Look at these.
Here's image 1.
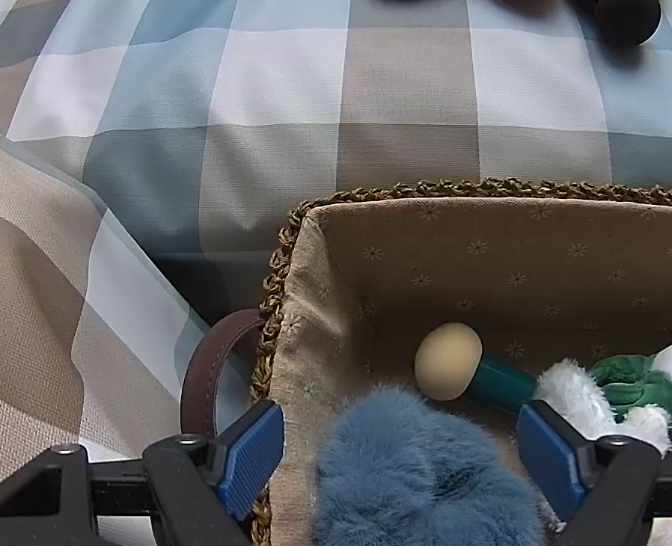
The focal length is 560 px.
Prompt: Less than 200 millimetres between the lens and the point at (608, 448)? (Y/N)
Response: Y

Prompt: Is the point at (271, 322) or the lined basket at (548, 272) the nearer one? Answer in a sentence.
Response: In the comparison between the point at (271, 322) and the lined basket at (548, 272), the closer to the camera is the point at (271, 322).

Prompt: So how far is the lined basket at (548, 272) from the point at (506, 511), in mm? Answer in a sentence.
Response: The vector from the lined basket at (548, 272) to the point at (506, 511) has a length of 112 millimetres.

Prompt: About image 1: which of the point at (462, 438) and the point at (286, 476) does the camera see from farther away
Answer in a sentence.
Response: Seen from the camera, of the point at (462, 438) and the point at (286, 476) the further one is the point at (462, 438).

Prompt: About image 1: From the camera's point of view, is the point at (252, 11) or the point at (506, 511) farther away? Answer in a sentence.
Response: Checking the point at (506, 511) against the point at (252, 11), the farther from the camera turns out to be the point at (252, 11).

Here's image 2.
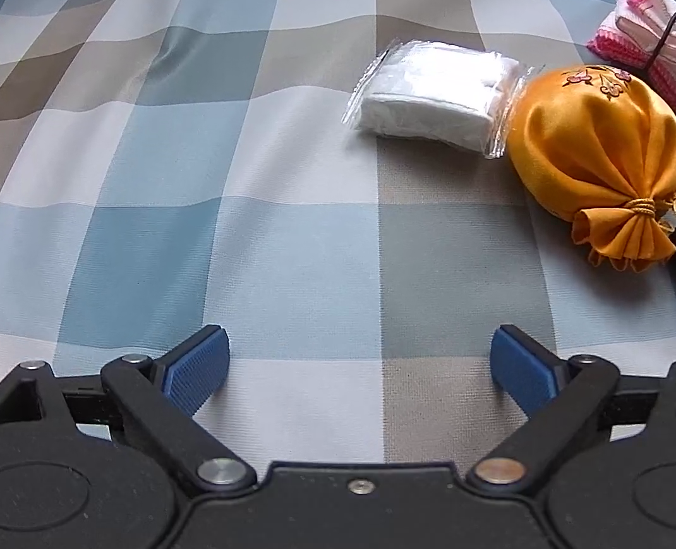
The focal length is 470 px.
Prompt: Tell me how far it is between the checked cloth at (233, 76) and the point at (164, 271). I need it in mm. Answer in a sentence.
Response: The estimated distance from the point at (164, 271) to the checked cloth at (233, 76) is 116 millimetres.

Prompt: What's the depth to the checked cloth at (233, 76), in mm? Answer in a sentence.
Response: The checked cloth at (233, 76) sits 227 millimetres from the camera.

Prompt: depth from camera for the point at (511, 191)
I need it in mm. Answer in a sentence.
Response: The depth of the point at (511, 191) is 187 millimetres.

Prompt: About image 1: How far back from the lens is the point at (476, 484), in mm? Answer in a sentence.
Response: The point at (476, 484) has a depth from the camera of 220 millimetres.

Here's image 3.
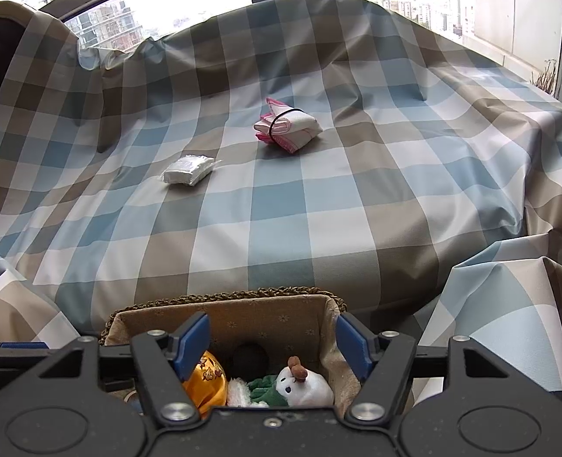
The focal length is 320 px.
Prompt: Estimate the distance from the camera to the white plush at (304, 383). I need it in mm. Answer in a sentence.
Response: The white plush at (304, 383) sits 240 millimetres from the camera.

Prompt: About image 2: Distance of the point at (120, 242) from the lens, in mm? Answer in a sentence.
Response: By my estimate, the point at (120, 242) is 182 millimetres from the camera.

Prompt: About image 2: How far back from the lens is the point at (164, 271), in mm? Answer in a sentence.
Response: Along the camera's viewing axis, the point at (164, 271) is 174 millimetres out.

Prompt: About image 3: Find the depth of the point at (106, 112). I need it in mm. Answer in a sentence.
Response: Along the camera's viewing axis, the point at (106, 112) is 611 millimetres out.

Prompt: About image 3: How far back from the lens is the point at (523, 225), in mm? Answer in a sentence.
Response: The point at (523, 225) sits 287 millimetres from the camera.

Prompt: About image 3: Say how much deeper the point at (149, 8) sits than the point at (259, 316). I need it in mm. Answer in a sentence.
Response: The depth of the point at (149, 8) exceeds that of the point at (259, 316) by 469 millimetres.

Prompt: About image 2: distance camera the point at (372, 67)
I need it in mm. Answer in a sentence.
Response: The point at (372, 67) is at a depth of 212 millimetres.

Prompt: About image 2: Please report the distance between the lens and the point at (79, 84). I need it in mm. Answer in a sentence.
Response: The depth at the point at (79, 84) is 228 millimetres.

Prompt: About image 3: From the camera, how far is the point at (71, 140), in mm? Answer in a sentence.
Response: The point at (71, 140) has a depth from the camera of 607 millimetres.

